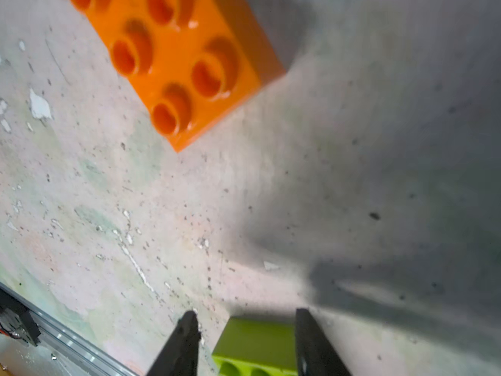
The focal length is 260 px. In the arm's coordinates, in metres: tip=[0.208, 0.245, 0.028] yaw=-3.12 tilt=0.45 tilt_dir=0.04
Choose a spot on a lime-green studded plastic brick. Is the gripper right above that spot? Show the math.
Lime-green studded plastic brick: pixel (255, 357)
Spot straight below the gripper: (258, 283)
Offset right in the picture ≈ 0.006 m
Offset up in the picture ≈ -0.019 m
Picture right, in the arm's axes = (cos(yaw), sin(yaw)) = (cos(-3.12), sin(-3.12)) = (-1.000, -0.022)
Picture up, in the arm's axes = (-sin(yaw), cos(yaw)) = (0.022, -1.000)
Move = offset right × picture right + offset up × picture up = 0.006 × (-1.000, -0.022) + (-0.019) × (0.022, -1.000) = (-0.006, 0.019) m
Goal = tip + move = (0.208, 0.245) + (-0.006, 0.019) = (0.202, 0.264) m
Length of the move = √((-0.006)² + 0.019²) = 0.01992 m
Lined up (within 0.02 m)? 0.01992 < 0.02, so yes
